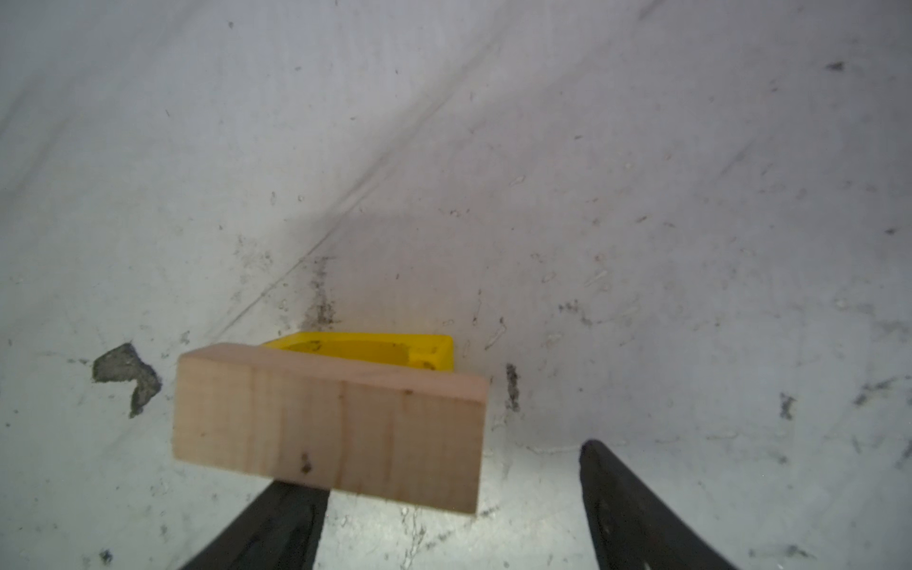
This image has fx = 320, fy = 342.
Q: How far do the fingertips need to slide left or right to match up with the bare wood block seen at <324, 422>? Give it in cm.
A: left 2.8
